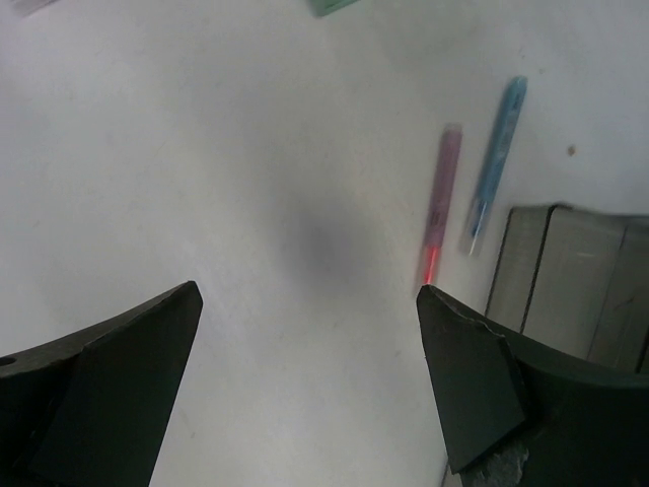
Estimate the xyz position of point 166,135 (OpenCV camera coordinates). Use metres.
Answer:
(-0.104, -0.075, 0.261)

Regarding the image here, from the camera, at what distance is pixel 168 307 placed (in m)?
0.12

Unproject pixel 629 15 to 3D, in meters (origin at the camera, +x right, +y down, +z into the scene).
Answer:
(0.193, -0.148, 0.250)

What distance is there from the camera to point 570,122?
0.846 ft

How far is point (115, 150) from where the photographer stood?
26.2 cm

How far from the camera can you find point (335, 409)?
0.28 meters

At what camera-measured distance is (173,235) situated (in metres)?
0.27

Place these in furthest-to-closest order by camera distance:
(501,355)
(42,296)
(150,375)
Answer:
(42,296)
(150,375)
(501,355)

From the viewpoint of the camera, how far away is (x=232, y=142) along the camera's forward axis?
261 mm

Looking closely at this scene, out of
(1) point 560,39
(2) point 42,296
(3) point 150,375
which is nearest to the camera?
(3) point 150,375

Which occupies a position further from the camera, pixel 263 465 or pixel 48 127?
pixel 263 465

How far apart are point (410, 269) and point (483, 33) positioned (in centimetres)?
15.9

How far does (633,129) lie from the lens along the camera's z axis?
25.8 centimetres

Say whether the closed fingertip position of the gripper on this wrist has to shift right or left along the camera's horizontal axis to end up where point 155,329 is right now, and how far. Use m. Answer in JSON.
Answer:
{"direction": "left", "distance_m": 0.042}

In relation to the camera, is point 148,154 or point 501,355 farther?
point 148,154

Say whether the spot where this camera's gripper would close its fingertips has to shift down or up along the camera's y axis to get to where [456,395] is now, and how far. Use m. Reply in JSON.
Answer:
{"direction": "down", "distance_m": 0.023}

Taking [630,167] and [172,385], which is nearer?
[172,385]

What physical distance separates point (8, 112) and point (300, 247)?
21.3cm

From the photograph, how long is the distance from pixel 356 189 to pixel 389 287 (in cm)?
7.0

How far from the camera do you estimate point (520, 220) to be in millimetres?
264

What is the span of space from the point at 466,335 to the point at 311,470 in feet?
0.77

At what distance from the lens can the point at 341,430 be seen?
283 millimetres

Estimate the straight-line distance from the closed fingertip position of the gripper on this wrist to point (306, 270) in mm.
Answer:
121

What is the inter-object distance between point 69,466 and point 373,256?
0.697 feet

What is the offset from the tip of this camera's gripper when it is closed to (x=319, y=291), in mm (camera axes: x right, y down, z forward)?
(3, 12, 122)

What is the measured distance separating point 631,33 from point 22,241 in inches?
16.72

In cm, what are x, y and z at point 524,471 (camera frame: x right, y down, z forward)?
(3.8, 4.2, 7.5)
